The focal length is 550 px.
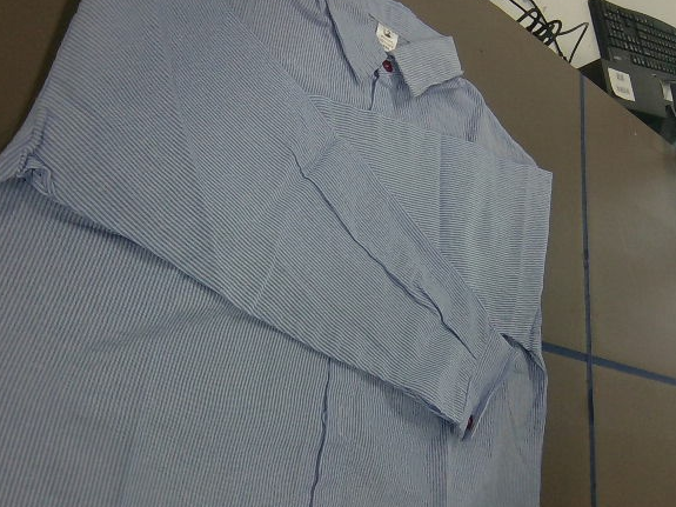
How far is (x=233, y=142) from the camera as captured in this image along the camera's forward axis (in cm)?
40.6

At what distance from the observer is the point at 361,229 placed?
1.541 feet

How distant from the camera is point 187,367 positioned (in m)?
0.358

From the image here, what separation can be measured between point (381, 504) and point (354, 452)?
49 mm

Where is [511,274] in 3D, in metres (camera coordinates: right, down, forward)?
(0.184, 0.022, 0.582)

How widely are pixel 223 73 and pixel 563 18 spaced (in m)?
0.831

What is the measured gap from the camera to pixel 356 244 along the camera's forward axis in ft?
1.518

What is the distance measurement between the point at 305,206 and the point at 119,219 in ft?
0.480

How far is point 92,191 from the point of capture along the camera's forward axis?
0.334 meters

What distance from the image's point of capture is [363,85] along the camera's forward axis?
50.4 centimetres

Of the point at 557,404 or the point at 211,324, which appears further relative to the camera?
the point at 557,404

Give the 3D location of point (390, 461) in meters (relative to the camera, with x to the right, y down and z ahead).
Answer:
(0.043, 0.169, 0.446)

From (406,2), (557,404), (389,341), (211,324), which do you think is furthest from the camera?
(557,404)

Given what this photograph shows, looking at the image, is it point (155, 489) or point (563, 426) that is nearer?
point (155, 489)

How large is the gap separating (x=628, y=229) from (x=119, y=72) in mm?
707

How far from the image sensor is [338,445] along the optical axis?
418mm

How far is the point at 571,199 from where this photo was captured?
703 mm

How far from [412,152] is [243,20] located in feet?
0.637

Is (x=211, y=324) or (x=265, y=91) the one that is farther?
(x=265, y=91)

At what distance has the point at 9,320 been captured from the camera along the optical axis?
29.9cm

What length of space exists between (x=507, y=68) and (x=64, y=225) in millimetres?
541

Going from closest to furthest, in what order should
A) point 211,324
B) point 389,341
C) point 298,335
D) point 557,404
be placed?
point 211,324 → point 298,335 → point 389,341 → point 557,404

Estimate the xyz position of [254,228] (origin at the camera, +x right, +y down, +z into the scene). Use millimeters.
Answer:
(-62, -18, 402)
